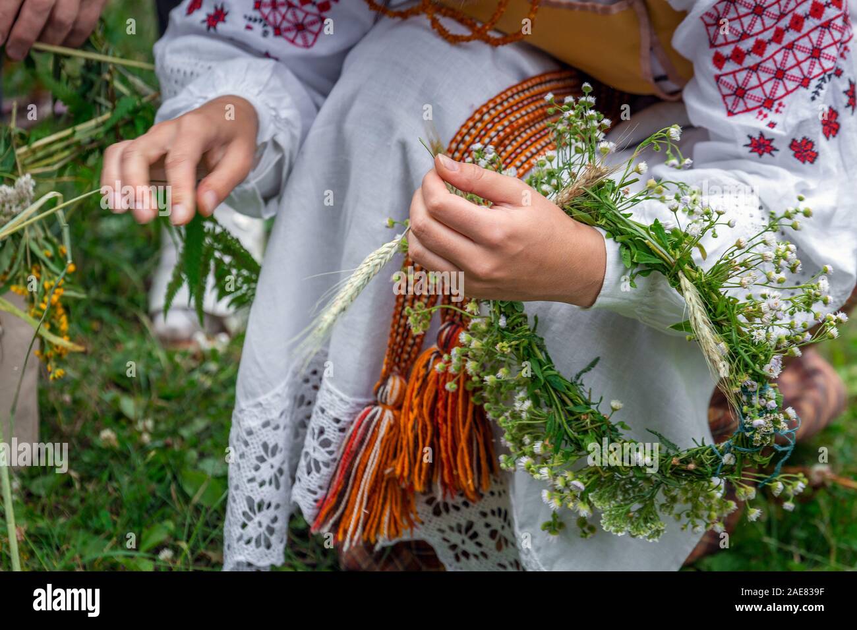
| the wheat stalk at x=345, y=299 physical width | 1.3 centimetres |
| length (the orange yarn tassel at x=444, y=427) | 13.7 centimetres |
| real distance the orange yarn tassel at x=444, y=427 to the wheat stalk at x=345, y=299 | 17.6 centimetres |
| width of the flower wreath in scene | 33.9 centimetres |
| distance from camera to the orange yarn tassel at x=444, y=427 | 97.0 centimetres |
| the orange yarn tassel at x=444, y=427 width (real) | 7.2 centimetres |
